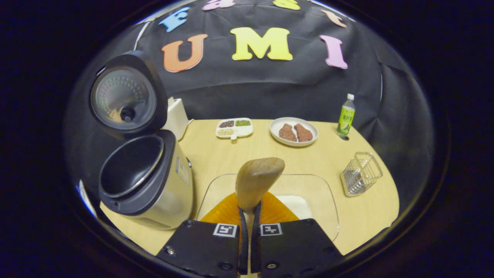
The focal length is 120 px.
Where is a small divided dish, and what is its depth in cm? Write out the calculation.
Position in the image: (234, 127)
Endpoints: (216, 130), (252, 127)
Size in pixels = √((252 − 216)² + (130 − 127)²) = 36 px
Actual size ≈ 16.5 cm
Distance = focal length × actual size ÷ size in pixels = 120 × 16.5 ÷ 36 = 55.0 cm
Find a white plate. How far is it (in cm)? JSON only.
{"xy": [292, 121], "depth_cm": 55.7}
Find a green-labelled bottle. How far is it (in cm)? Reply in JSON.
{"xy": [345, 121], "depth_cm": 41.0}
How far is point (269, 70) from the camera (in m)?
0.59
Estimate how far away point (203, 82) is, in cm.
61.1
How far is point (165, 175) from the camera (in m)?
0.17
